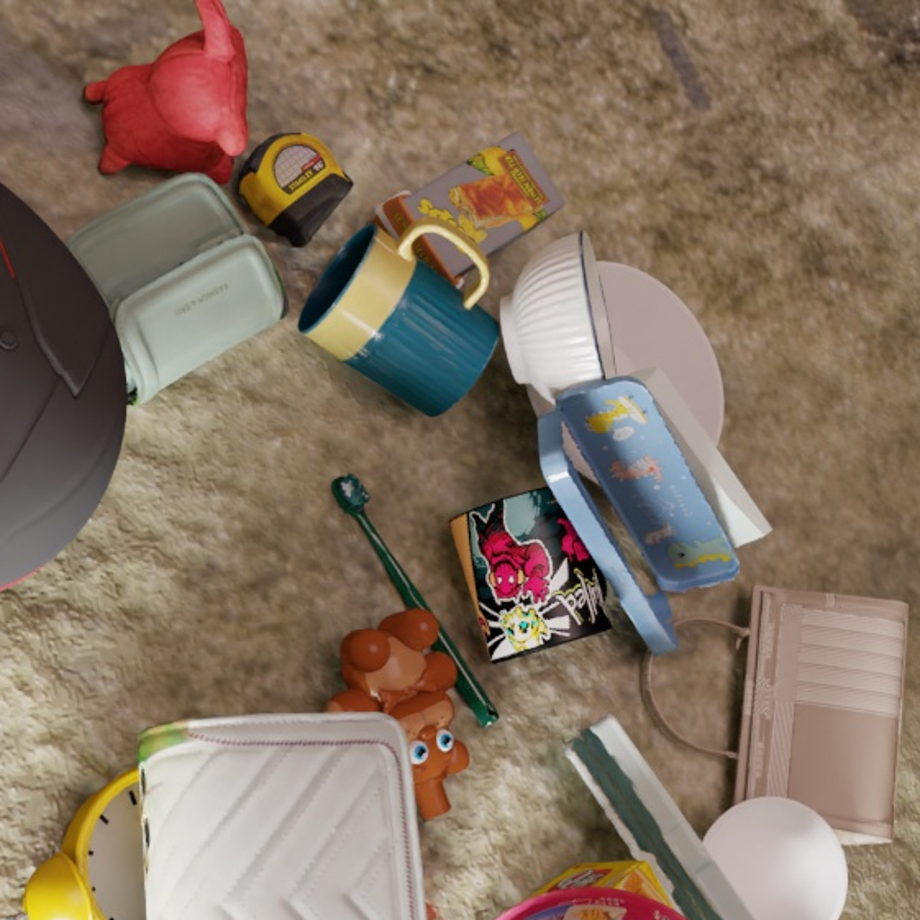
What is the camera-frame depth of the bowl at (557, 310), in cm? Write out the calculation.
Edges: (578, 232), (537, 410)
Actual size across the line of sight ~ 12.0 cm
Size in the image = sqrt((578 - 537)**2 + (410 - 232)**2) = 183 px
Focal length ~ 1500 px
Depth = focal length * actual size / size in the image = 1500 * 12.0 / 183 = 98.4 cm
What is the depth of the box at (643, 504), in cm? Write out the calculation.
Edges: (543, 415), (676, 648)
Actual size across the line of sight ~ 17.6 cm
Size in the image = sqrt((676 - 543)**2 + (648 - 415)**2) = 268 px
Depth = focal length * actual size / size in the image = 1500 * 17.6 / 268 = 98.5 cm
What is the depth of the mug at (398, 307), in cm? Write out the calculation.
Edges: (333, 257), (490, 360)
Actual size across the line of sight ~ 12.1 cm
Size in the image = sqrt((490 - 333)**2 + (360 - 257)**2) = 188 px
Depth = focal length * actual size / size in the image = 1500 * 12.1 / 188 = 96.5 cm
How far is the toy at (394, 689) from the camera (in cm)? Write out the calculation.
Edges: (358, 629), (434, 819)
Actual size across the line of sight ~ 12.7 cm
Size in the image = sqrt((434 - 358)**2 + (819 - 629)**2) = 205 px
Depth = focal length * actual size / size in the image = 1500 * 12.7 / 205 = 92.9 cm
